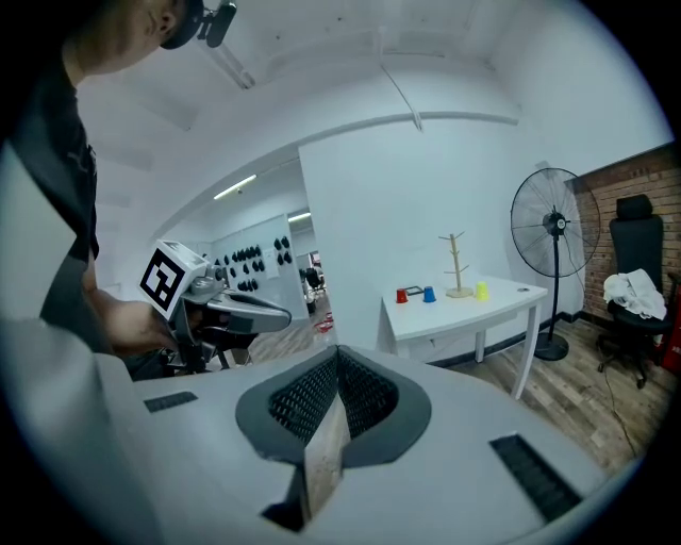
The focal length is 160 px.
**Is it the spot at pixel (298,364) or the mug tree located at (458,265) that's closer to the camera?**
That would be the spot at pixel (298,364).

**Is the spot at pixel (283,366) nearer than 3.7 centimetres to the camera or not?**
nope

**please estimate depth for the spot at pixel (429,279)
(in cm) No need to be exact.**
111 centimetres or so.

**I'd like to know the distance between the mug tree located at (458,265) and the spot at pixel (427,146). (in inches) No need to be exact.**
39 inches or so.

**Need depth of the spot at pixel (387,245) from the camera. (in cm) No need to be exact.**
About 114 centimetres from the camera.

